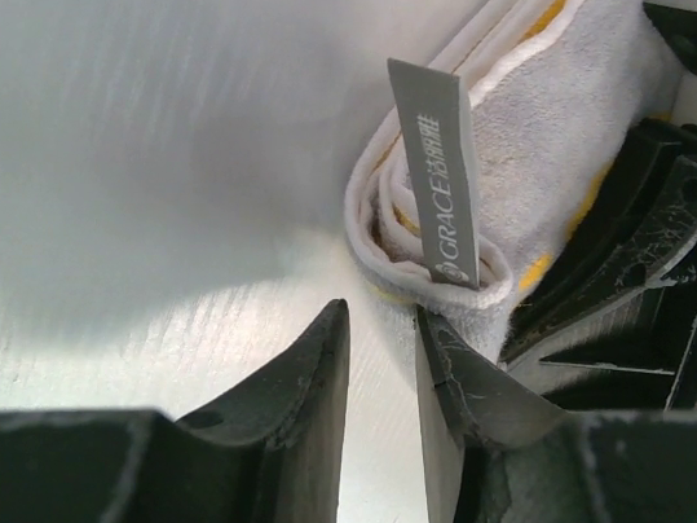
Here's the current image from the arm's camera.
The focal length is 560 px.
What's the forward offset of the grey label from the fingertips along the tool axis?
0.007 metres
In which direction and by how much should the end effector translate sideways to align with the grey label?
0.014 metres right
